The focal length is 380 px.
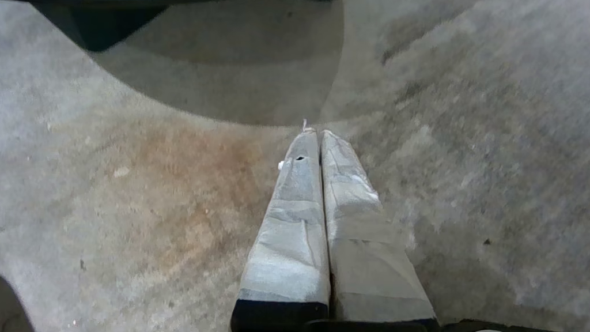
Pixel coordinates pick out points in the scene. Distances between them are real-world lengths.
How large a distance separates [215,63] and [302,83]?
181mm

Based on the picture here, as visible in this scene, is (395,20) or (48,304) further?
(395,20)

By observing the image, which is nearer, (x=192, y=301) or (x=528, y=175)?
(x=192, y=301)

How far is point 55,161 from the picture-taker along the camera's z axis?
2.144ft

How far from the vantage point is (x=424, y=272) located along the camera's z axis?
25.78 inches

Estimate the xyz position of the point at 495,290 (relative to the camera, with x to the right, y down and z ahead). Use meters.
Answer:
(0.347, 0.216, 0.660)

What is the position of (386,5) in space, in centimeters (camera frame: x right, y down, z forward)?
(20.3, -35.8, 83.5)

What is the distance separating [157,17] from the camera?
30.13 inches

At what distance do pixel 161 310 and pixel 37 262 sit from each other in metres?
0.223

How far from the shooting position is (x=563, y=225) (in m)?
0.710

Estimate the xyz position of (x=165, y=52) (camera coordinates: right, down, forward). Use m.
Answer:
(-0.264, -0.229, 0.743)

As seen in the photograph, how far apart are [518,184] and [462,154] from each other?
11.8 centimetres

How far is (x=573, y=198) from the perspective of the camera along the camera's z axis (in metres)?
0.730

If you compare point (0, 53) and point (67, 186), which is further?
point (0, 53)

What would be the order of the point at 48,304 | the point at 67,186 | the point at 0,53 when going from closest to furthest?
the point at 48,304
the point at 67,186
the point at 0,53

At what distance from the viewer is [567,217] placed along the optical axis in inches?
28.20

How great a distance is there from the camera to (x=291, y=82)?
75.0 cm

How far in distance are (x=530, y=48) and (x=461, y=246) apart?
1.603 feet

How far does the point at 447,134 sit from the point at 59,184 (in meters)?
0.731

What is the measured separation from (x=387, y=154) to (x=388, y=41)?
0.262m

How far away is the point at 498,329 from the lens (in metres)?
0.403

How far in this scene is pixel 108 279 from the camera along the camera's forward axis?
602 mm

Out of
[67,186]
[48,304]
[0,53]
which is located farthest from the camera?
[0,53]
